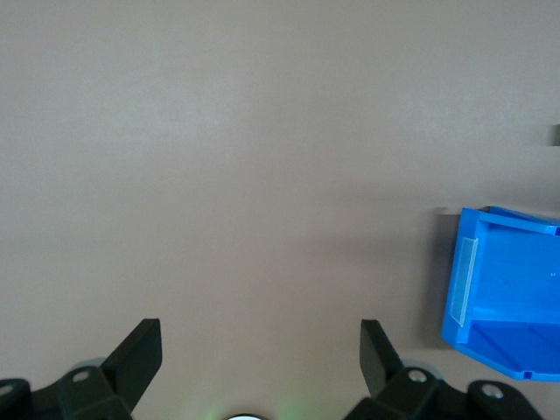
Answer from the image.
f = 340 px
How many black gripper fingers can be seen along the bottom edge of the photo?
Two fingers
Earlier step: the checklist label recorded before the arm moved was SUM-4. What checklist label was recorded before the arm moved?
The recorded checklist label was SUM-4.
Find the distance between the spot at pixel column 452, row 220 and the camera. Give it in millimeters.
It's 609 mm away.
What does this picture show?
A blue plastic bin sits at the right on a plain, pale grey surface, with black gripper parts along the bottom edge.
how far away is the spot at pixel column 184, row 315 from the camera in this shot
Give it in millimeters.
Its depth is about 652 mm.
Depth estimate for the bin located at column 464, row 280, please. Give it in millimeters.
572 mm.
